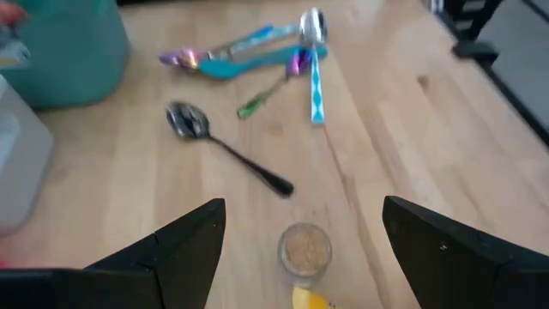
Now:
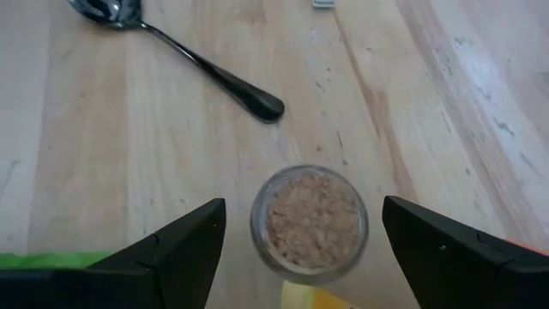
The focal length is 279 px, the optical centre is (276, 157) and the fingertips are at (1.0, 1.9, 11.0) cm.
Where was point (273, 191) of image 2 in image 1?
[287, 235]
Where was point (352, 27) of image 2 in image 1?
[335, 137]
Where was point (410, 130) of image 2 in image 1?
[369, 202]
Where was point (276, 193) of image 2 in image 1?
[289, 236]
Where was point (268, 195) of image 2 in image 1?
[285, 237]
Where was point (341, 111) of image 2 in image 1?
[328, 190]
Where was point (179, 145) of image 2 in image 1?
[233, 210]
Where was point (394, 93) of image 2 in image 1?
[359, 178]
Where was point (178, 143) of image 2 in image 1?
[232, 209]
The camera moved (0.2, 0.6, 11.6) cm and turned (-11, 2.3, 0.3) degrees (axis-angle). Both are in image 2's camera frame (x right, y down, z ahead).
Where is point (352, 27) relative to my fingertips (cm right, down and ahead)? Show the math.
In image 1: (335, 137)
Lens distortion: small
Corrected for the turn = (335, 137) rotated by (11, -2.3, -0.3) degrees = (325, 82)
Parallax in y = 82 − 27 = 55 px
Pixels from centre = 82 − 157 = -75 px
Depth = (focal length × move down − pixels from centre × move ahead) / parallax = (279 × 0.6 − (-75) × 11.6) / 55 = (167.4 − (-870)) / 55 = 1037.4 / 55 = 18.9 cm
Right of the camera = (x − centre x) × depth / focal length = (352 − 276) × 18.9 / 279 = 5.1 cm
Down from the camera = (y − centre y) × depth / focal length = (27 − 157) × 18.9 / 279 = -8.8 cm
From the fingertips = (right, down, depth) − fingertips = (5.1, -8.8, 18.9) − (1.0, 1.9, 11.0) = (4.1, -10.7, 7.9) cm
Between the fingers? no
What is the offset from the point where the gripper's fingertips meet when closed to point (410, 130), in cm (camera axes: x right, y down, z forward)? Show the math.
In image 1: (369, 202)
Lens distortion: small
Corrected for the turn = (369, 202) rotated by (11, -2.3, -0.3) degrees = (356, 147)
Parallax in x = 356 − 410 = -54 px
Pixels from centre = 356 − 276 = 80 px
Depth = (focal length × move right − pixels from centre × move ahead) / parallax = (279 × 0.2 − 80 × 11.6) / (-54) = (55.8 − 928) / (-54) = -872.2 / (-54) = 16.2 cm
Right of the camera = (x − centre x) × depth / focal length = (410 − 276) × 16.2 / 279 = 7.8 cm
Down from the camera = (y − centre y) × depth / focal length = (130 − 157) × 16.2 / 279 = -1.6 cm
From the fingertips = (right, down, depth) − fingertips = (7.8, -1.6, 16.2) − (1.0, 1.9, 11.0) = (6.8, -3.5, 5.2) cm
Between the fingers? no
